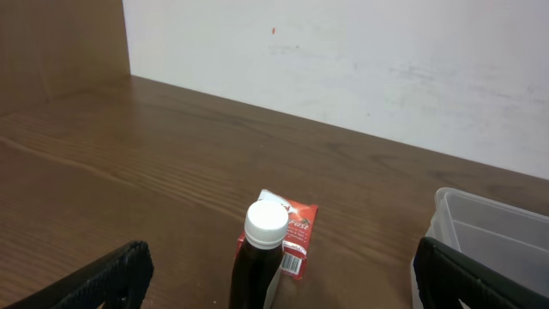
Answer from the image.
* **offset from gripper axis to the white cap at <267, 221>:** left 0.2 inches / down 2.0 inches
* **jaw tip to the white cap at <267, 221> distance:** 3.7 inches
